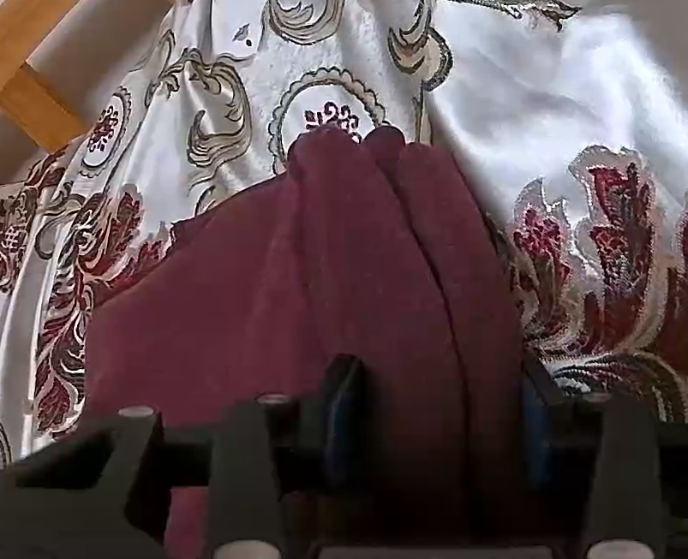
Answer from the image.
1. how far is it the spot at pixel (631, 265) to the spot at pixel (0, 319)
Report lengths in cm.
51.3 centimetres.
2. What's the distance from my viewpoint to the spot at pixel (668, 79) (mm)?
143 millimetres.
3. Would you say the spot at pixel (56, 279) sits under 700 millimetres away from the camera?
Yes.
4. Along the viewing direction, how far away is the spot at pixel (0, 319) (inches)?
19.6 inches.
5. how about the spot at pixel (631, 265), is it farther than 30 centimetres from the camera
No.
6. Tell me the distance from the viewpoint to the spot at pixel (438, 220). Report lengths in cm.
14.6 centimetres.
